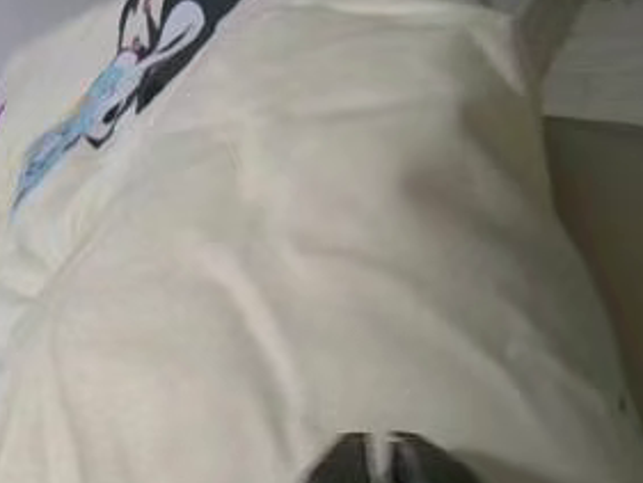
The camera is separated from point (x=307, y=266) by 17.3 cm.
The range from the camera to point (x=316, y=383) is 14.8 cm.
The distance between the lens and point (x=259, y=431) is 14.7 cm.
As for point (x=104, y=392) and point (x=532, y=381), the farther away is point (x=104, y=392).
